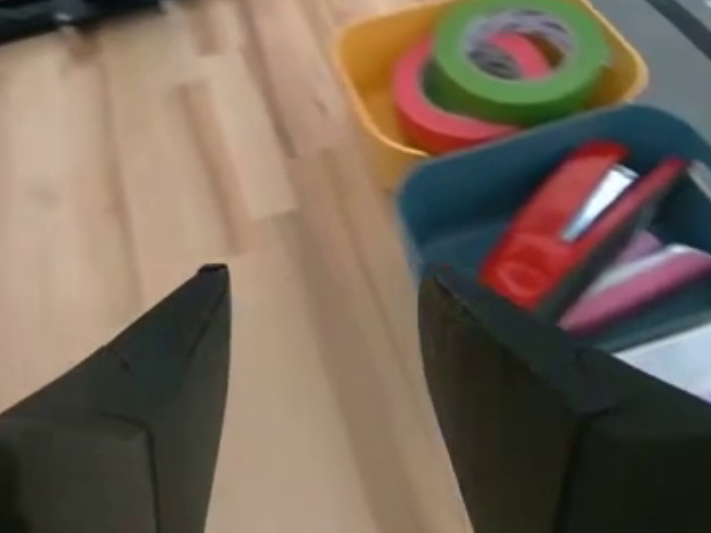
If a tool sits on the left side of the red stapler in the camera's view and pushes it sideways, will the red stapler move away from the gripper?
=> Yes.
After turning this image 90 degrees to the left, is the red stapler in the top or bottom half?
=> Top.
